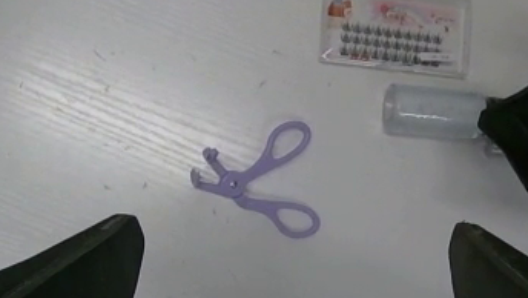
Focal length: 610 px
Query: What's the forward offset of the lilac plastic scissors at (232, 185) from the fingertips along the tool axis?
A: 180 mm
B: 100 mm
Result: A
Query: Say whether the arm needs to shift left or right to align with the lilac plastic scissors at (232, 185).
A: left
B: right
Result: A
